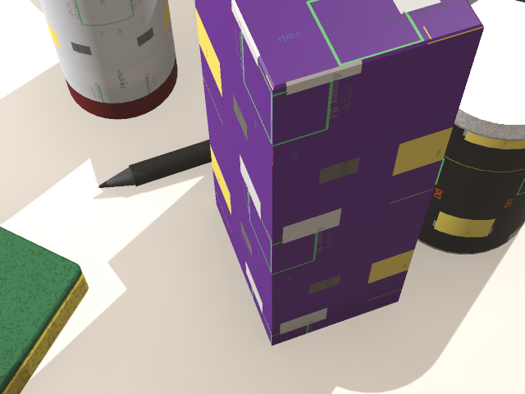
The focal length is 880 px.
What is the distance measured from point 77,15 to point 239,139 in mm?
133

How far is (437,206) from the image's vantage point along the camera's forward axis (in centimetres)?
40.5

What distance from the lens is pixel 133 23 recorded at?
423 mm

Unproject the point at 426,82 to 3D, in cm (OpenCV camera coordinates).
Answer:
(5.0, -3.5, 26.9)

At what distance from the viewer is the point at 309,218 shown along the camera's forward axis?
0.318 meters

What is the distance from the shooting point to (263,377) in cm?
40.9

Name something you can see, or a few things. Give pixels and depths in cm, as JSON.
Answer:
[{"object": "box", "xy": [329, 143], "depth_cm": 27.9}]

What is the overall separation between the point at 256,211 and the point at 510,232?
153 mm

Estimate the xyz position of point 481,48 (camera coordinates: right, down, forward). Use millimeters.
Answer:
(90, -61, 365)

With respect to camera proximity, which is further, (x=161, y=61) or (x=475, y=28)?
(x=161, y=61)

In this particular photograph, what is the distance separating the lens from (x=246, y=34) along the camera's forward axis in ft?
0.837

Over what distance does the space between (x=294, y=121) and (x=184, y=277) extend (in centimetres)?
19.0

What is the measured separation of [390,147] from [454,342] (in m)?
0.156

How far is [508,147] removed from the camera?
35.2cm

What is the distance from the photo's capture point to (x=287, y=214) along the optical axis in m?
0.309

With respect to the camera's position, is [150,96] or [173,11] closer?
[150,96]

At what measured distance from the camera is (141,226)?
1.474 ft

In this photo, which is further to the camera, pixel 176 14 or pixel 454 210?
pixel 176 14
